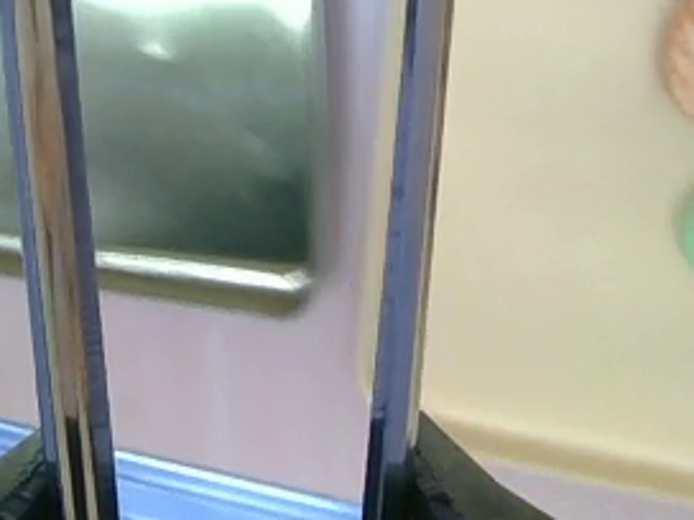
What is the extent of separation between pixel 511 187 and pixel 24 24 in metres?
0.231

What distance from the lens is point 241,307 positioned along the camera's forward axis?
357 mm

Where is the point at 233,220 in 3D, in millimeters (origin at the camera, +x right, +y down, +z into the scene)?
(-40, -14, 349)

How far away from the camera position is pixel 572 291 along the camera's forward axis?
33.2cm

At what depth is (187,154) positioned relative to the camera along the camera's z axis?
0.338m

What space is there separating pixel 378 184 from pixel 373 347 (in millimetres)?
65

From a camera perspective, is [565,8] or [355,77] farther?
[355,77]

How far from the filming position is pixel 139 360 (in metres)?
0.399

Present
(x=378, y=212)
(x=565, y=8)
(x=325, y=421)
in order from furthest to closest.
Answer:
1. (x=325, y=421)
2. (x=378, y=212)
3. (x=565, y=8)

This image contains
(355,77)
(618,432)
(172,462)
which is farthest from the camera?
(172,462)

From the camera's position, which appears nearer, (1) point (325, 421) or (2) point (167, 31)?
(2) point (167, 31)

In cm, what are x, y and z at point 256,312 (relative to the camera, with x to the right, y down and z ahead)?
(-3.2, 1.9, 35.7)

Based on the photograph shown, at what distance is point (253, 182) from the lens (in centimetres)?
33.8

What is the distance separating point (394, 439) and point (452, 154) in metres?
0.201

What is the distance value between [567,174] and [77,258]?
8.83 inches

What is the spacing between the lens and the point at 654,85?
28.9 cm

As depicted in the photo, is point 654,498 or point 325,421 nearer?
point 654,498

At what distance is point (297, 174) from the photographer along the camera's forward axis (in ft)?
1.089

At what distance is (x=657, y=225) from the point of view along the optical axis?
31.3 cm

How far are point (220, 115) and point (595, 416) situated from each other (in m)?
0.166

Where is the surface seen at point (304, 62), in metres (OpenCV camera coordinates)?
(-0.013, -0.060, 0.309)

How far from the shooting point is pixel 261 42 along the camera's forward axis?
1.012 feet
